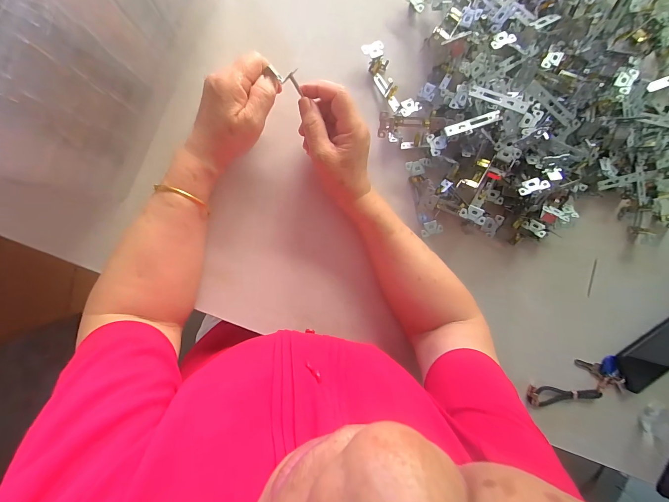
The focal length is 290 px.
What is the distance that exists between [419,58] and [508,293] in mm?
379

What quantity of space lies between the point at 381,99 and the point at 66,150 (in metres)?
0.360

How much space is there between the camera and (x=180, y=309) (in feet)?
1.172

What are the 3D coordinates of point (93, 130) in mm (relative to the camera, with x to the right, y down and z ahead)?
(-235, -117, 282)

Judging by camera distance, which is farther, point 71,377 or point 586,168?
point 586,168

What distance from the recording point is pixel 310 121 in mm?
317

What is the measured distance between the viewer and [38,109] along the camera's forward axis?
0.231m

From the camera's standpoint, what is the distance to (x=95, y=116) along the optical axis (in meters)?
0.273

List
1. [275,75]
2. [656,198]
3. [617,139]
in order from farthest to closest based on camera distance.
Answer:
[656,198], [617,139], [275,75]

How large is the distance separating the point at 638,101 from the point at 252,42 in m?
0.541

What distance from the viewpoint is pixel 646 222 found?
491 millimetres

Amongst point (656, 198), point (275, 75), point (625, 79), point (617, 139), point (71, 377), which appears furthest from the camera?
point (656, 198)

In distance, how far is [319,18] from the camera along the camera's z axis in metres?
0.390

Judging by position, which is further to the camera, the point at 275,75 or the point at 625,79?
the point at 625,79

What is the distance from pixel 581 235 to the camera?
1.660 ft

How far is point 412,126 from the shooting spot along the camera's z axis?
396 mm

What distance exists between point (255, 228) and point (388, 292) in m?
0.202

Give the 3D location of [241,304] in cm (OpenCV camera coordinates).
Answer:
(-12.9, 7.4, 40.0)

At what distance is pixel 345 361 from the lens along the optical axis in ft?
1.000

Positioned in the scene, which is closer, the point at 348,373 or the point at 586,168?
the point at 348,373

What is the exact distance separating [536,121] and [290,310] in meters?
0.395

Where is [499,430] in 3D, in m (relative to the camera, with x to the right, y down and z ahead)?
(0.137, 0.149, 0.241)

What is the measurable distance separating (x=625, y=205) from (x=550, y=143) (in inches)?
9.75
